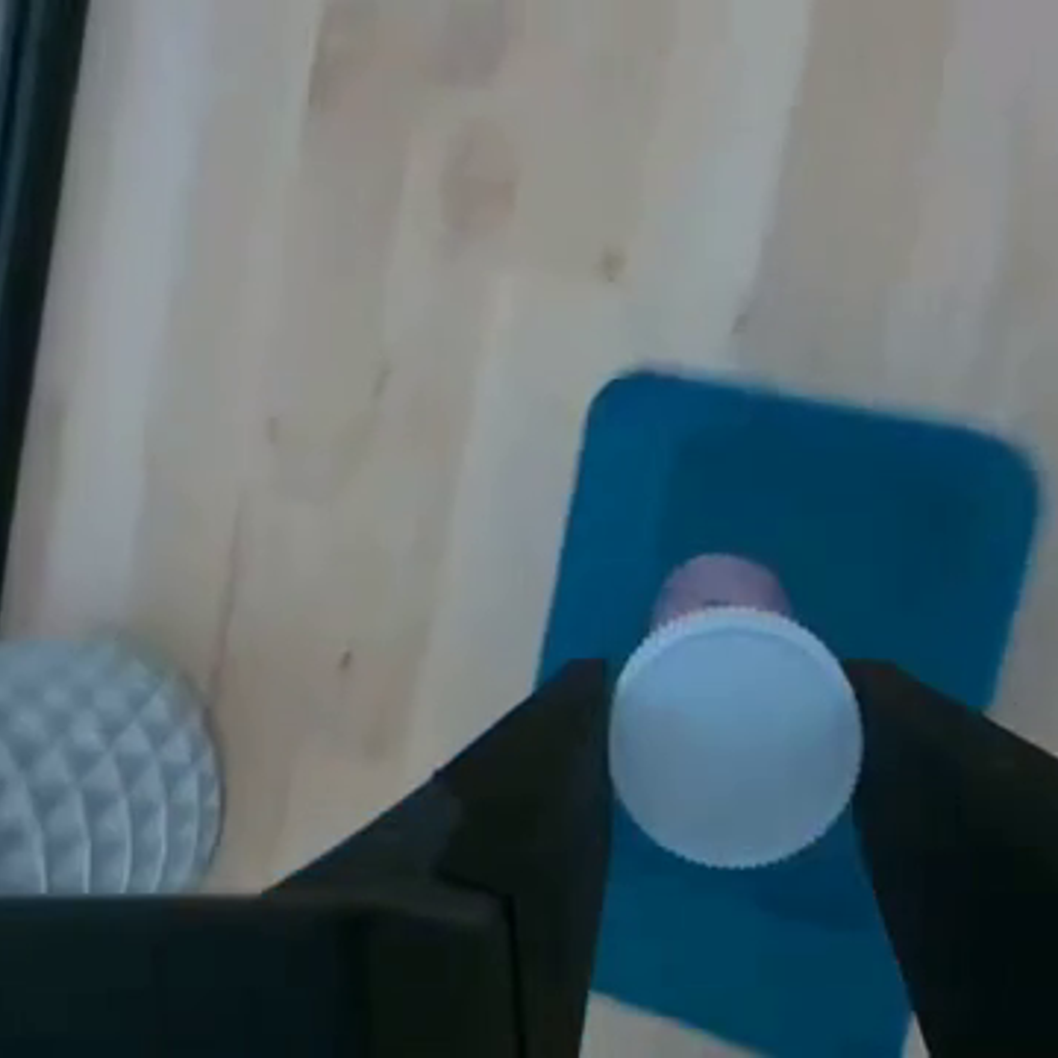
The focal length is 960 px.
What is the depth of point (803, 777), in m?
0.099
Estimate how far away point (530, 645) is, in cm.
35.2
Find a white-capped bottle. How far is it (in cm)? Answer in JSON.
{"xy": [730, 736], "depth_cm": 10.0}
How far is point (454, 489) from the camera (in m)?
0.357
